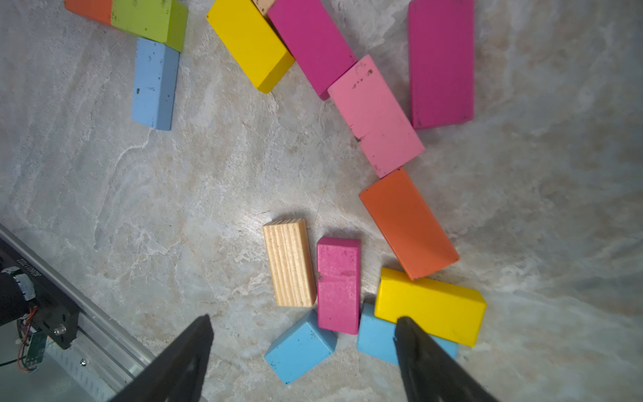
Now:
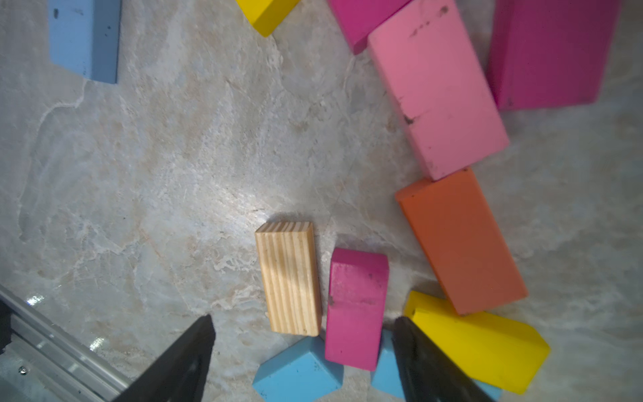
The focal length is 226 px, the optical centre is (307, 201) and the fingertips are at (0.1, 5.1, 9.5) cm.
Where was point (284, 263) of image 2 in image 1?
[283, 248]
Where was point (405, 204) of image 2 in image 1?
[362, 197]
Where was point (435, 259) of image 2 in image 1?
[389, 237]
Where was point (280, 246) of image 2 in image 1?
[280, 235]
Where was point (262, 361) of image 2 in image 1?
[272, 340]
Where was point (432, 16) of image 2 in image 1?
[363, 75]
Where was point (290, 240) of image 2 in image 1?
[287, 230]
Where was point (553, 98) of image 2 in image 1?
[446, 118]
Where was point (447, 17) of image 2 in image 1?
[373, 75]
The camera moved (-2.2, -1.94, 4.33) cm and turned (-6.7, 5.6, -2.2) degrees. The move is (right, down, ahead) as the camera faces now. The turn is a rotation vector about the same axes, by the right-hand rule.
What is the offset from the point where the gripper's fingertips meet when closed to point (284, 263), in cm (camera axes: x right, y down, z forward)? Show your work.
Same point in image 1: (283, 248)
Lens distortion: small
Corrected for the turn = (283, 248) rotated by (6.7, -5.6, 2.2) degrees = (260, 220)
Disparity in y = 220 - 263 = -43 px
Pixels from centre = 220 - 201 = 19 px
Depth = (focal length * move down - pixels from centre * move ahead) / disparity = (226 * (-1.94) - 19 * 4.33) / (-43) = (-438.44 - 82.27) / (-43) = -520.71 / (-43) = 12.1 cm
Right of the camera ≈ -1.2 cm
Down from the camera ≈ 3.1 cm
Offset = (right, down, depth) - fingertips = (-1.2, 3.1, 12.1) - (0.1, 5.1, 9.5) = (-1.3, -2.0, 2.6) cm
Between the fingers? no
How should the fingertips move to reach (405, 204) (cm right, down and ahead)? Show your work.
Same point in image 1: (362, 197)
Lens distortion: small
Corrected for the turn = (362, 197) rotated by (6.7, -5.6, 2.2) degrees = (340, 172)
Disparity in x = 340 - 405 = -65 px
Pixels from centre = 340 - 307 = 33 px
Depth = (focal length * move right - pixels from centre * move ahead) / disparity = (226 * (-2.2) - 33 * 4.33) / (-65) = (-497.2 - 142.89) / (-65) = -640.09 / (-65) = 9.8 cm
Right of the camera = (x - centre x) * depth / focal length = (405 - 307) * 9.8 / 226 = 4.2 cm
Down from the camera = (y - centre y) * depth / focal length = (204 - 201) * 9.8 / 226 = 0.1 cm
Offset = (right, down, depth) - fingertips = (4.2, 0.1, 9.8) - (0.1, 5.1, 9.5) = (4.1, -5.0, 0.3) cm
Between the fingers? no
